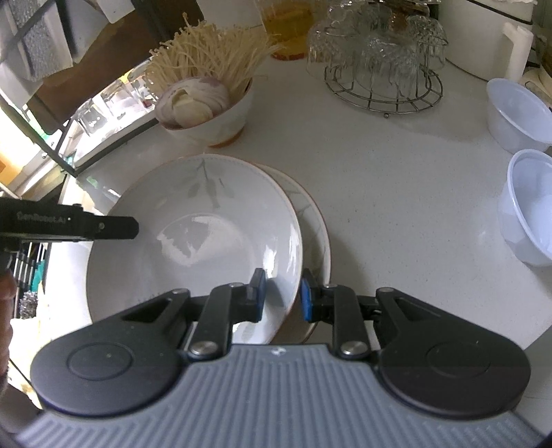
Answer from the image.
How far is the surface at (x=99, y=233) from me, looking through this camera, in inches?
~5.8 inches
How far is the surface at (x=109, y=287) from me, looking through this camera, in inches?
~6.4 inches
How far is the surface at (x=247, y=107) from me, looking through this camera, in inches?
~10.0 inches
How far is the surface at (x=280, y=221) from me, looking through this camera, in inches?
~6.2 inches
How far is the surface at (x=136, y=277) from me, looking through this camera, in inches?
~7.0 inches
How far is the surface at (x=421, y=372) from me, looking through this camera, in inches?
~1.6 inches
